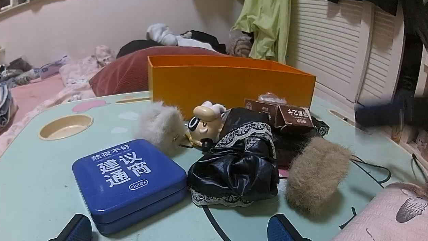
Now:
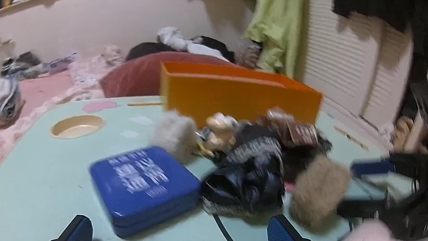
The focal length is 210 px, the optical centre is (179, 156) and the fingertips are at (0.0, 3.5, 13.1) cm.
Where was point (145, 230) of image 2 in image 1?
[131, 226]
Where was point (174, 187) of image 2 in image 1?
[157, 179]
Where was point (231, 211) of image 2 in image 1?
[221, 202]
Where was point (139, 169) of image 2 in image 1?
[122, 163]
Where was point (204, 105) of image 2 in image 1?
[192, 95]
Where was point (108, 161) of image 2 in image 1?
[92, 158]
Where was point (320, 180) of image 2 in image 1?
[318, 164]
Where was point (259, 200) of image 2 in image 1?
[251, 188]
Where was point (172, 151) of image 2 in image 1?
[157, 143]
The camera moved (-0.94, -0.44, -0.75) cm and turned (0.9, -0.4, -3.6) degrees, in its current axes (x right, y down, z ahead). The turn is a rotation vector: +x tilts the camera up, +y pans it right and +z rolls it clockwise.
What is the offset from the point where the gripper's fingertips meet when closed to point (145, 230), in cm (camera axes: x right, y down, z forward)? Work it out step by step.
Match in image 1: (131, 226)
Lens distortion: too large to triangulate
Depth ≈ 12.7 cm
Right of the camera ≈ -2.2 cm
Down from the camera ≈ 4.7 cm
From the fingertips = (right, down, depth) − fingertips = (-2.2, 4.7, 12.7) − (0.0, 3.5, 13.1) = (-2.2, 1.2, -0.4) cm
Between the fingers? maybe
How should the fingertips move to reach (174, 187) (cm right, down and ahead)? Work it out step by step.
Match in image 1: (157, 179)
Lens distortion: small
Corrected for the turn = (157, 179) rotated by (-0.9, 0.4, 3.6) degrees = (157, 181)
Shift in x = 157 − 174 = -17 px
Pixels from centre = 157 − 179 = -22 px
Depth = (focal length × move right − pixels from centre × move ahead) ÷ shift = (210 × (-0.94) − (-22) × (-0.75)) ÷ (-17) = (-197.4 − 16.5) ÷ (-17) = -213.9 ÷ (-17) = 12.6 cm
Right of the camera = (x − centre x) × depth ÷ focal length = (174 − 179) × 12.6 ÷ 210 = -0.3 cm
Down from the camera = (y − centre y) × depth ÷ focal length = (187 − 156) × 12.6 ÷ 210 = 1.9 cm
From the fingertips = (right, down, depth) − fingertips = (-0.3, 1.9, 12.6) − (0.0, 3.5, 13.1) = (-0.3, -1.6, -0.5) cm
Between the fingers? maybe
